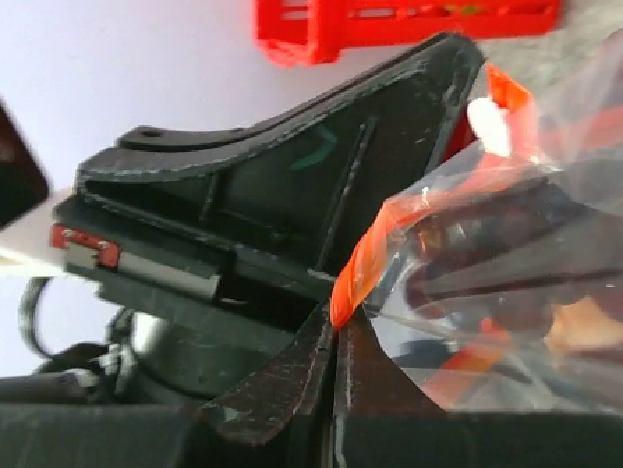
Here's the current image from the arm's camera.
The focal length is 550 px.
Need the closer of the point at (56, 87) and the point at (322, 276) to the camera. point at (322, 276)
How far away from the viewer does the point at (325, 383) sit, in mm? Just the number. 92
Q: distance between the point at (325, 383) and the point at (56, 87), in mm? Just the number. 683
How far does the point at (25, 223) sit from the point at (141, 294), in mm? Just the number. 43
